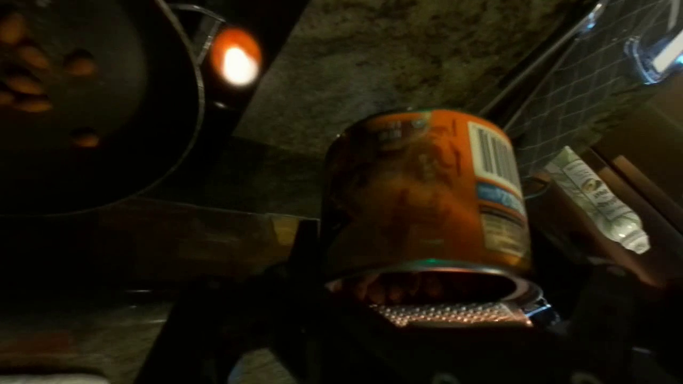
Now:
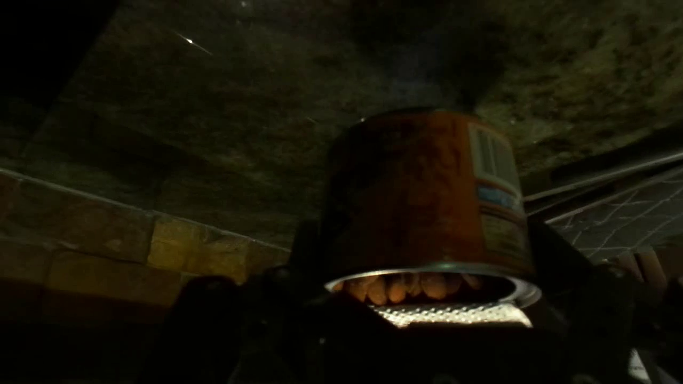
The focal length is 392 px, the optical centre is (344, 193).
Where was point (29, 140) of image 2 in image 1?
[208, 173]
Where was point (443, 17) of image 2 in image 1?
[407, 22]
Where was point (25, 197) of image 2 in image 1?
[203, 218]
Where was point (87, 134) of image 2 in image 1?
[239, 158]
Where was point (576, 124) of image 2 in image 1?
[496, 55]
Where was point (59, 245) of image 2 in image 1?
[231, 241]
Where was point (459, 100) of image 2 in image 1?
[429, 63]
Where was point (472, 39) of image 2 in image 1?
[423, 27]
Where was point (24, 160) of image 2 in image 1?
[201, 193]
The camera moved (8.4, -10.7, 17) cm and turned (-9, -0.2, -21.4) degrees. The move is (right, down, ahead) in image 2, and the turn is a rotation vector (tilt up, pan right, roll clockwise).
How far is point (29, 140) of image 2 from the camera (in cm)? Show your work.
In image 1: (208, 173)
Lens distortion: small
Corrected for the turn = (208, 173) rotated by (9, 0.2, 21.4) degrees = (234, 62)
Disparity in x = 234 - 29 = 205 px
Pixels from centre = 234 - 344 = -110 px
Depth = (focal length * move right - pixels from centre * move ahead) / disparity = (392 * 8.4 - (-110) * 17) / 205 = (3292.8 - (-1870)) / 205 = 5162.8 / 205 = 25.2 cm
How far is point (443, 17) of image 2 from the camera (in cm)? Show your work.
In image 1: (407, 22)
Lens distortion: small
Corrected for the turn = (407, 22) rotated by (9, 0.2, 21.4) degrees = (488, -17)
Disparity in x = 488 - 443 = 45 px
Pixels from centre = 488 - 344 = 144 px
Depth = (focal length * move right - pixels from centre * move ahead) / disparity = (392 * 8.4 - 144 * 17) / 45 = (3292.8 - 2448) / 45 = 844.8 / 45 = 18.8 cm
